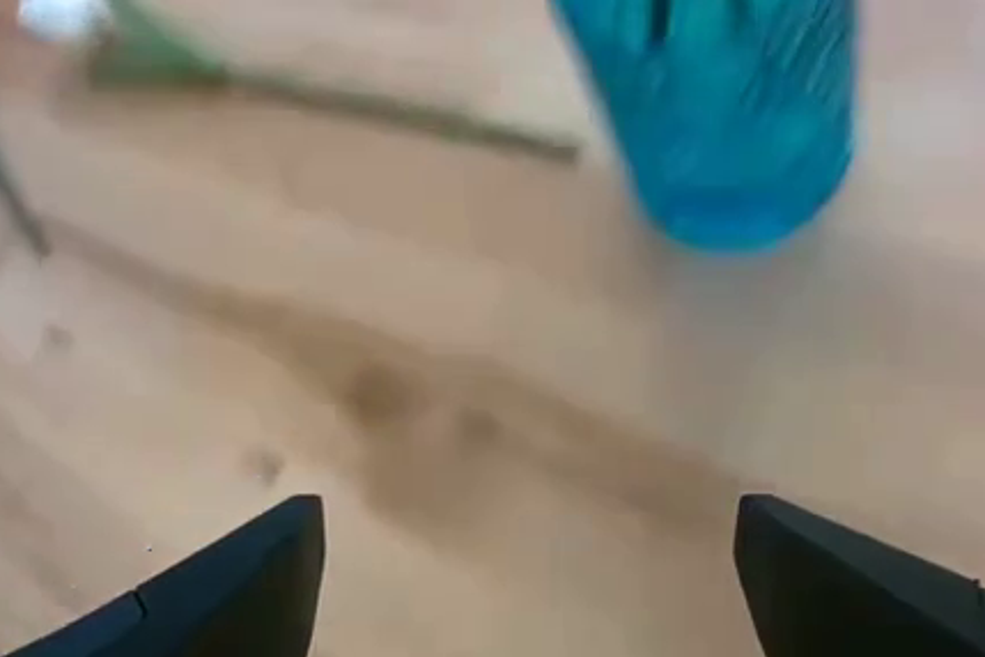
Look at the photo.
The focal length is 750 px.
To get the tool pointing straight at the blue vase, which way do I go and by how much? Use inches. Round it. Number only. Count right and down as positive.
+2, -3
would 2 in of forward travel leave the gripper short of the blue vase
yes
